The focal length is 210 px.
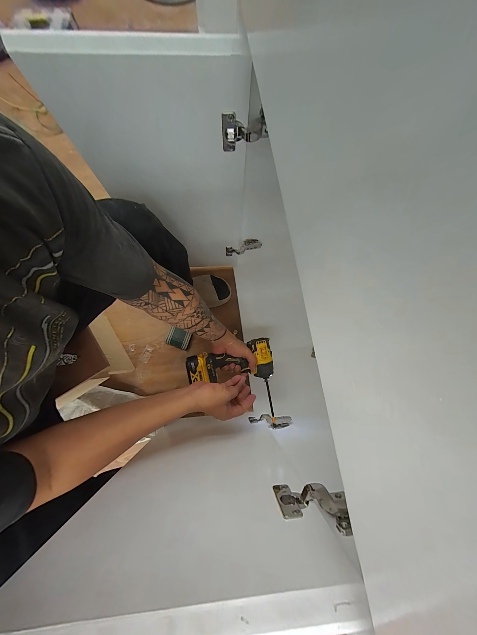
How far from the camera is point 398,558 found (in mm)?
166

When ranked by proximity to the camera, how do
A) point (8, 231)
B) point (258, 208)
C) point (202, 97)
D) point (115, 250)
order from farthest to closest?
point (258, 208)
point (202, 97)
point (115, 250)
point (8, 231)

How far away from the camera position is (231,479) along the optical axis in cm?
42.3

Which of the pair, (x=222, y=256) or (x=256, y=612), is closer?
(x=256, y=612)

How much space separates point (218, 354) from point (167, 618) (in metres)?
0.472

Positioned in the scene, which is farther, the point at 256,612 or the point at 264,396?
the point at 264,396

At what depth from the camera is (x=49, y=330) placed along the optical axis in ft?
0.900

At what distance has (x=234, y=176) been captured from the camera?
0.446 m

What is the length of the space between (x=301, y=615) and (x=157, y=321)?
2.524 feet

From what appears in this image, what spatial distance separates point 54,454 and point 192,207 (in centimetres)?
53.8

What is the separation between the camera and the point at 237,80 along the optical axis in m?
0.256

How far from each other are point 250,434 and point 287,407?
0.266m

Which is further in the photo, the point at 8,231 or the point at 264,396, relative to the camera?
the point at 264,396

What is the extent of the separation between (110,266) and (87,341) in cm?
29.8

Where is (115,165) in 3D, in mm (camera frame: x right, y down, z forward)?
(-257, -318, 447)

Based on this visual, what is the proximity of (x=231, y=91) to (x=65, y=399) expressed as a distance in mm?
671

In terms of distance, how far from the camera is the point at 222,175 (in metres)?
0.444

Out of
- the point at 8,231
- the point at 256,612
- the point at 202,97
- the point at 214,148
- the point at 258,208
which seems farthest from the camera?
the point at 258,208

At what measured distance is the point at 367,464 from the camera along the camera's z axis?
0.661 feet

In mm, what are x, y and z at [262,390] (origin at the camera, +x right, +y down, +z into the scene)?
(86, 258, 757)

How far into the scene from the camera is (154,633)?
5.78 inches

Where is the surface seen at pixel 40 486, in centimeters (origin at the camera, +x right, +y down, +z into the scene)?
(-24.9, 21.3, 27.0)

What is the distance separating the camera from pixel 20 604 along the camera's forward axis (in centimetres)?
16.4
